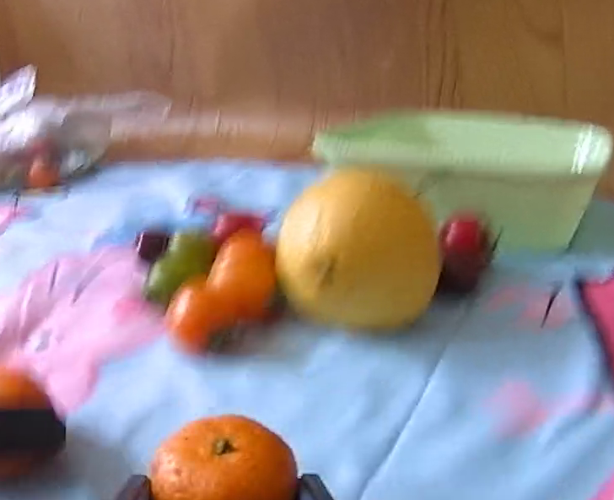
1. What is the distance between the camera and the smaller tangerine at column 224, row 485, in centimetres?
12.4cm
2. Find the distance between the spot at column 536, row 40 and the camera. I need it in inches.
18.5in
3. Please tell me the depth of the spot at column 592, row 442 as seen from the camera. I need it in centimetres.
18.6cm
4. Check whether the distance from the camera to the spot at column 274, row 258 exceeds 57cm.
Nope
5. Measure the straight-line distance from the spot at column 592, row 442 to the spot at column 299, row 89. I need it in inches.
18.1in
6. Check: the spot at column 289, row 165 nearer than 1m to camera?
Yep
